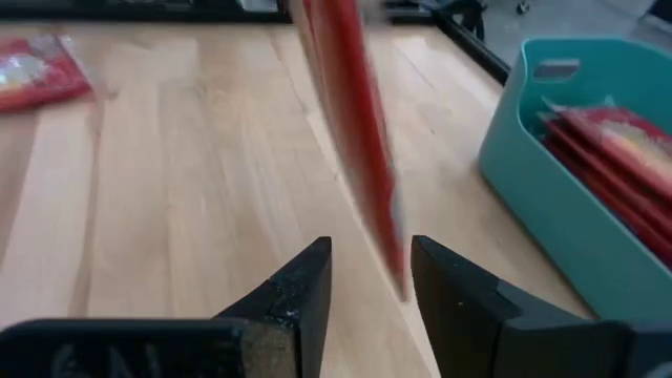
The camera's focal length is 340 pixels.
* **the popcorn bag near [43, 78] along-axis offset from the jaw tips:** 8.8 inches
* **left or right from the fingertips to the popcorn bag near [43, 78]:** Left
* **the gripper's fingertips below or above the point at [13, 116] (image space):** Below
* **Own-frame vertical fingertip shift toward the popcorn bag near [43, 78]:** Up
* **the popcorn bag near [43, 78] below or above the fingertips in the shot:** Above
